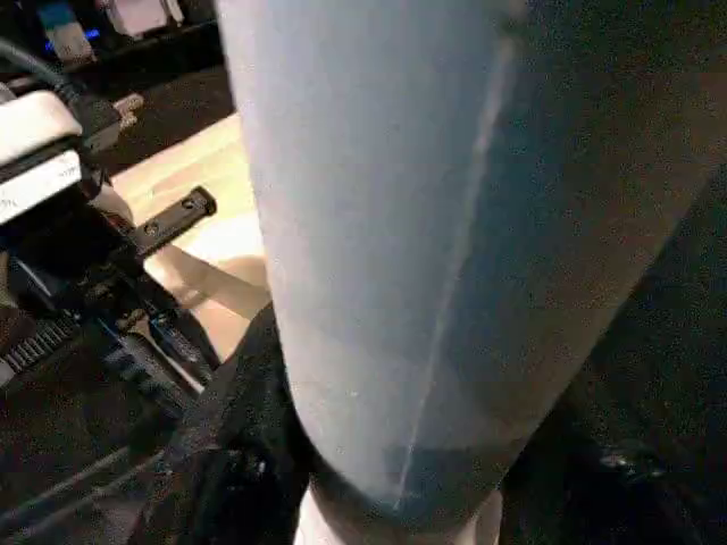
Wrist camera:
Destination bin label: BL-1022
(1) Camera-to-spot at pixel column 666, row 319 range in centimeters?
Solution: 20.7
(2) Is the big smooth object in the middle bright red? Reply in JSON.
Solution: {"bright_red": false, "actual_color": "blue-grey"}
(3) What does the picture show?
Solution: A large, smooth blue-grey tapered cylinder fills the middle of a dim close-up, with black equipment and a pale tan surface to its left.
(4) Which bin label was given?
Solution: BL-1022
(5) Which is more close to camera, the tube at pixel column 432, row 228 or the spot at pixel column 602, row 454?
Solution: tube at pixel column 432, row 228
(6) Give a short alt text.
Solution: Close-up of a smooth, rounded object beside black equipment
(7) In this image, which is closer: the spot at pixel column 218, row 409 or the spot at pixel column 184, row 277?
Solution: spot at pixel column 218, row 409
